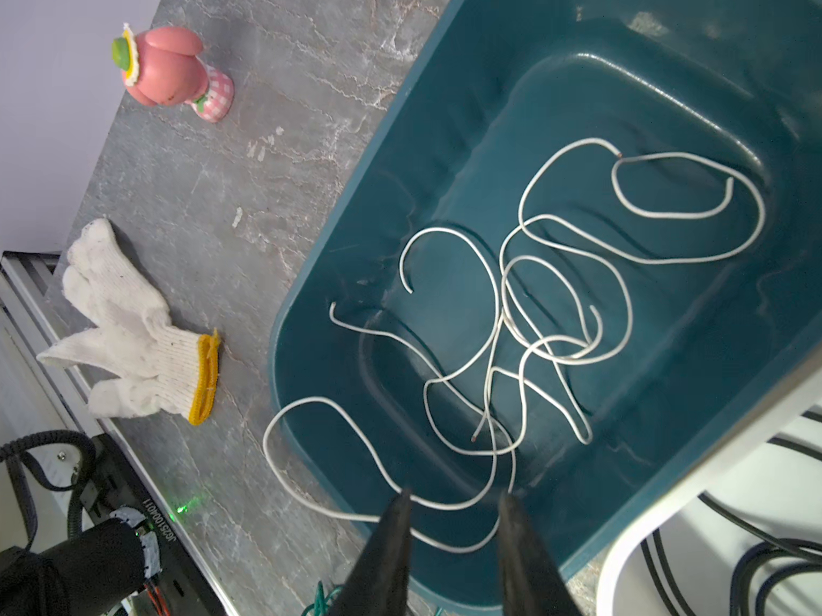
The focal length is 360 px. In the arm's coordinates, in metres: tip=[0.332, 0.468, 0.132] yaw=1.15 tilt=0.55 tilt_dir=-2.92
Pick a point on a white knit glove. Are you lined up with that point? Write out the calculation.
White knit glove: pixel (127, 333)
Spot straight below the gripper: (518, 398)
Offset right in the picture ≈ -0.316 m
Offset up in the picture ≈ 0.025 m
Picture right, in the arm's axes = (cos(yaw), sin(yaw)) = (cos(1.15), sin(1.15)) = (0.408, 0.913)
Picture up, in the arm's axes = (-sin(yaw), cos(yaw)) = (-0.913, 0.408)
Move = offset right × picture right + offset up × picture up = -0.316 × (0.408, 0.913) + 0.025 × (-0.913, 0.408) = (-0.152, -0.278) m
Target = tip + move = (0.332, 0.468) + (-0.152, -0.278) = (0.180, 0.190) m
Length of the move = √((-0.152)² + (-0.278)²) = 0.317 m
Lined up (within 0.02 m)? 0.317 ≥ 0.02, so no
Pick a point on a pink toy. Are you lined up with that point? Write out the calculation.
Pink toy: pixel (172, 73)
Spot straight below the gripper: (518, 398)
Offset right in the picture ≈ -0.214 m
Offset up in the picture ≈ 0.186 m
Picture right, in the arm's axes = (cos(yaw), sin(yaw)) = (cos(1.15), sin(1.15)) = (0.408, 0.913)
Picture up, in the arm's axes = (-sin(yaw), cos(yaw)) = (-0.913, 0.408)
Move = offset right × picture right + offset up × picture up = -0.214 × (0.408, 0.913) + 0.186 × (-0.913, 0.408) = (-0.257, -0.119) m
Target = tip + move = (0.332, 0.468) + (-0.257, -0.119) = (0.075, 0.349) m
Length of the move = √((-0.257)² + (-0.119)²) = 0.283 m
Lined up (within 0.02 m)? 0.283 ≥ 0.02, so no
